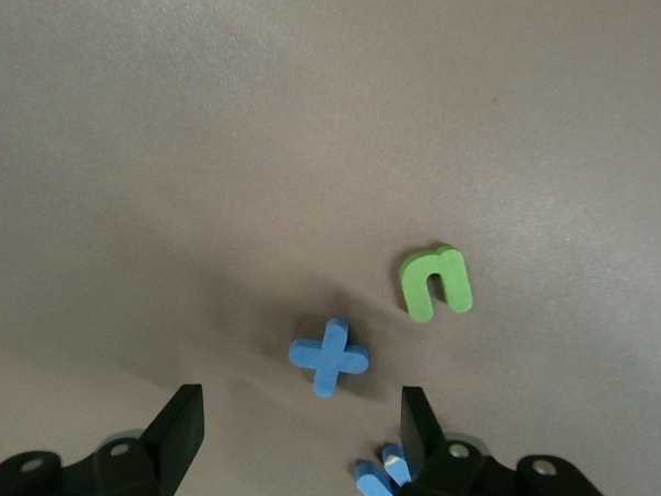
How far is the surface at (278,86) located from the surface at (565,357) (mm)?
147 mm
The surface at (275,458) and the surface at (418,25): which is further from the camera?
the surface at (275,458)
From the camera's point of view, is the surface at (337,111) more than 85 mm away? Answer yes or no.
yes
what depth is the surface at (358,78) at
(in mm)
144 mm
